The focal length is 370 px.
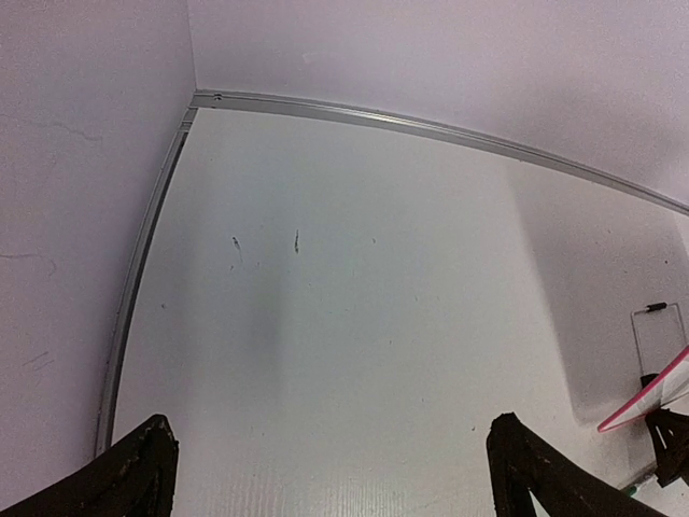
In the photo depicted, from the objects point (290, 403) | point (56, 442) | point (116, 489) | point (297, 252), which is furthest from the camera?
point (297, 252)

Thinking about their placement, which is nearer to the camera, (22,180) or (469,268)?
(22,180)

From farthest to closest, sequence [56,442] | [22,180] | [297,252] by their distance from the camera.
[297,252]
[56,442]
[22,180]

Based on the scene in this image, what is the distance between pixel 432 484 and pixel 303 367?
169 millimetres

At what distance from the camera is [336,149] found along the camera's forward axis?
0.451 m

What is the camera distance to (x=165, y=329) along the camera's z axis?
0.320m

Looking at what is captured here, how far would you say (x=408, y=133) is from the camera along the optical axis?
498 mm

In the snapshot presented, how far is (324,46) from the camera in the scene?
0.430 metres

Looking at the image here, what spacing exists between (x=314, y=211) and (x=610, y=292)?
0.433 metres

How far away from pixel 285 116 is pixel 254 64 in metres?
0.091

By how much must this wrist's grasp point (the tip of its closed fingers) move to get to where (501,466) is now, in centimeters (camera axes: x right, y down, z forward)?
(4.6, 0.8, -1.1)

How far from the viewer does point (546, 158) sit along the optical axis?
0.541m

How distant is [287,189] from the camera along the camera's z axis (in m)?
0.412

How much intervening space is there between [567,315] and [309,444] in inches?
13.55

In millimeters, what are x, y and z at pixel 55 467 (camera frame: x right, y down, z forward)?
(-221, 170, 195)

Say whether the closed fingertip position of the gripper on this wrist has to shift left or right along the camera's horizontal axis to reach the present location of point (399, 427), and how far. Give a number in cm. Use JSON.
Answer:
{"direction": "right", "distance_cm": 6.0}

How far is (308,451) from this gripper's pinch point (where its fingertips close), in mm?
235

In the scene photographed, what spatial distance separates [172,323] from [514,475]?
0.320 meters

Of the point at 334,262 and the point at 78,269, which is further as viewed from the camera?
the point at 334,262

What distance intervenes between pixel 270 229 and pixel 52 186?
0.226m

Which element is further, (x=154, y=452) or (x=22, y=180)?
(x=22, y=180)

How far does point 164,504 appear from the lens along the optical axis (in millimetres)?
79

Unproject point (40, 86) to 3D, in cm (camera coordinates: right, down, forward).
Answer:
(-18.8, -10.5, 16.4)

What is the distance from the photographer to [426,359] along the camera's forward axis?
346 mm

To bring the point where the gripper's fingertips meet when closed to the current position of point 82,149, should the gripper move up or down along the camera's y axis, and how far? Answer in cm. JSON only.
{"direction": "up", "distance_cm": 13.2}

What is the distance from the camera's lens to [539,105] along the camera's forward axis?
1.559 ft

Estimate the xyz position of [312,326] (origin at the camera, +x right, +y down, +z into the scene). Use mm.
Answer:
(-22, 71, 345)
